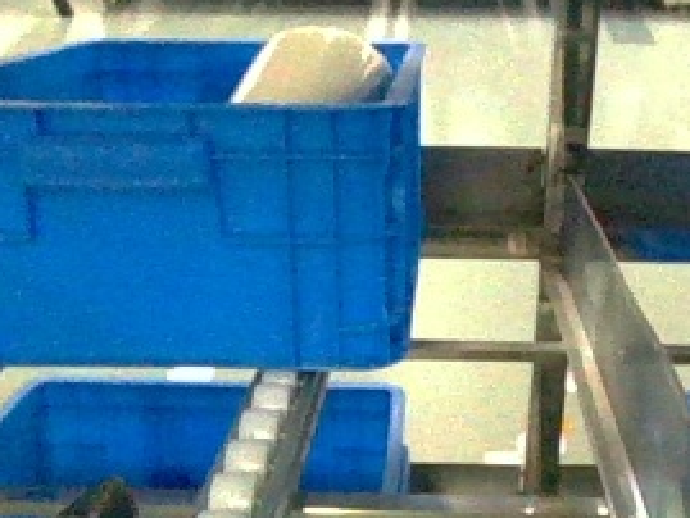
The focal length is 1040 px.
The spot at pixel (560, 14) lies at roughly 93.9 centimeters from the camera.
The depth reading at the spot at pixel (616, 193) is 102.6 centimeters.
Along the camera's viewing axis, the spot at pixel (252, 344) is 62.8 centimeters out.
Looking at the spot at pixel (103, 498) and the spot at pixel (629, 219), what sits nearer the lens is the spot at pixel (103, 498).
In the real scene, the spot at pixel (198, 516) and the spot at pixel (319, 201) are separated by 18.6 centimeters, point to point.
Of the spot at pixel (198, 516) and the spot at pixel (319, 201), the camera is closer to the spot at pixel (198, 516).
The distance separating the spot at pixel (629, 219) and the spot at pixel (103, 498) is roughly 98.7 centimeters.
